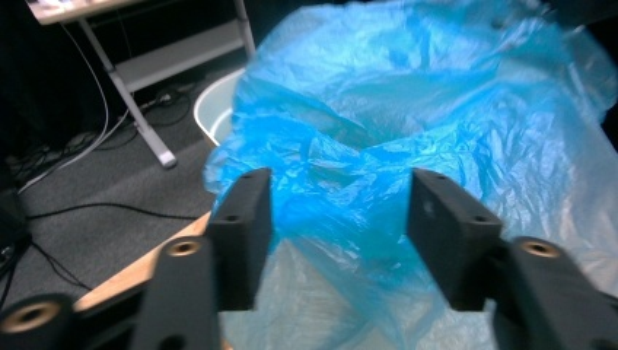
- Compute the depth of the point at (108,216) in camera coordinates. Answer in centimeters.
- roughly 136.3 cm
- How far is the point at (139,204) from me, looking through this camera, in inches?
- roughly 54.7 in
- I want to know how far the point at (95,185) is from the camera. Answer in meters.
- roughly 1.501 m
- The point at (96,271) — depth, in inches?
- roughly 46.3 in
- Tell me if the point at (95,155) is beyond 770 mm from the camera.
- yes
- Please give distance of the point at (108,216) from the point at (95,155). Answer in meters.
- roughly 0.491 m
